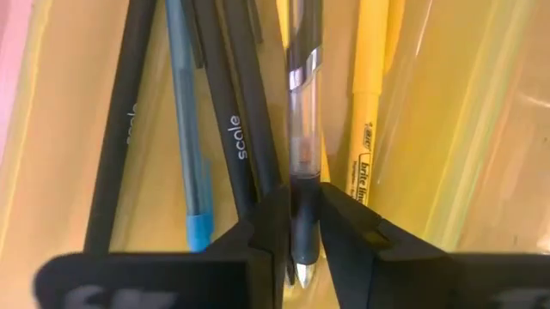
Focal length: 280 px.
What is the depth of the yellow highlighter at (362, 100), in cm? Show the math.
Actual size ≈ 1.0 cm
Endpoints: (353, 100), (378, 102)
Size in pixels = √((378 − 353)² + (102 − 100)²) = 25 px
Depth = focal length × actual size ÷ size in pixels = 280 × 1.0 ÷ 25 = 11.2 cm
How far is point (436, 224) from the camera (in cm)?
11.9
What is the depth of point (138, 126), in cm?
11.7
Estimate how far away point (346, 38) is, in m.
0.108
